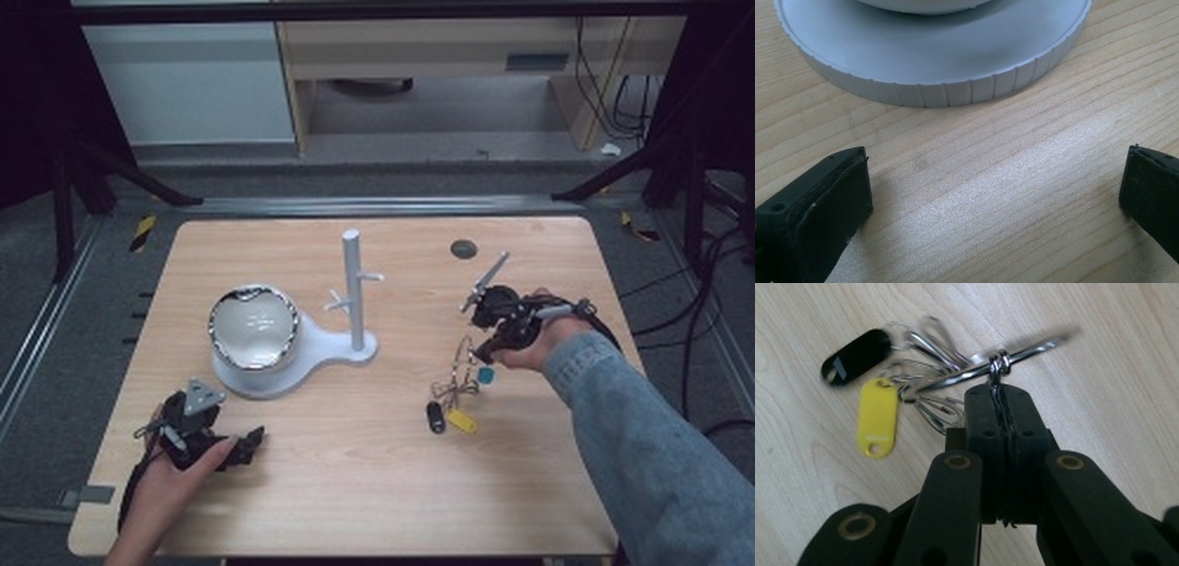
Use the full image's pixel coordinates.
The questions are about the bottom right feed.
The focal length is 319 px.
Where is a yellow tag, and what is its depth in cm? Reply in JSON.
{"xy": [877, 417], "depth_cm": 18.5}
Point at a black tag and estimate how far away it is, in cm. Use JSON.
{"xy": [855, 358], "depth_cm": 18.8}
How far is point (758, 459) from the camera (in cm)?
18.7
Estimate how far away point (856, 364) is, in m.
0.188
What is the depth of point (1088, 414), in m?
0.193
